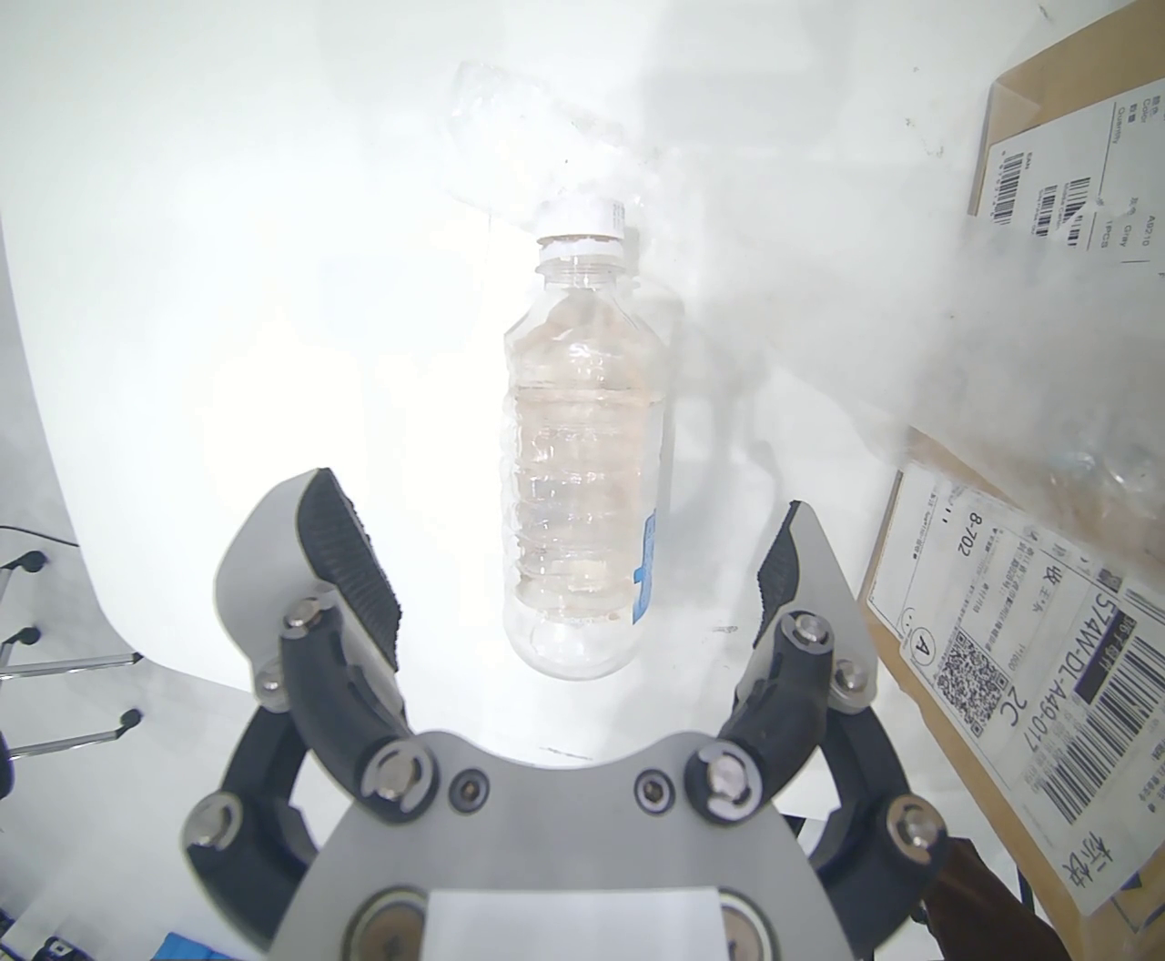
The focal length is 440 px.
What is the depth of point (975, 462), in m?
0.148
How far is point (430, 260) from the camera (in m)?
0.187
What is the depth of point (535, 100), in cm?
15.9
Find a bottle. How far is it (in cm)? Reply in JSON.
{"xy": [584, 405], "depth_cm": 14.2}
